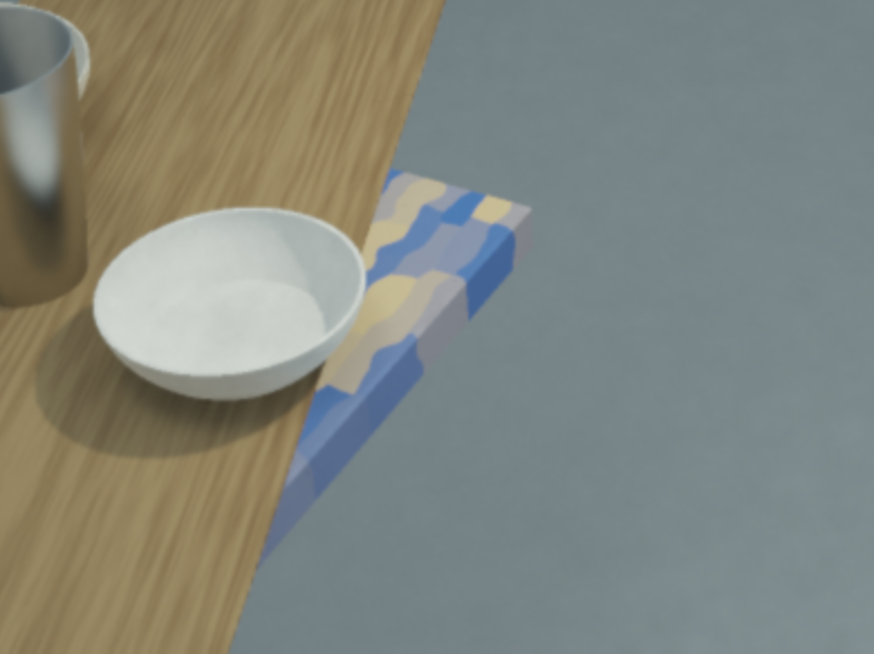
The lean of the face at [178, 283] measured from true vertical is 42°.
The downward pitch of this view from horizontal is 39°.
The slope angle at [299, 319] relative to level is 0°.
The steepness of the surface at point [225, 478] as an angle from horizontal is 0°.
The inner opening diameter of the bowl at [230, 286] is 0.12 m.
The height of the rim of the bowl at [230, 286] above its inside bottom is 0.03 m.
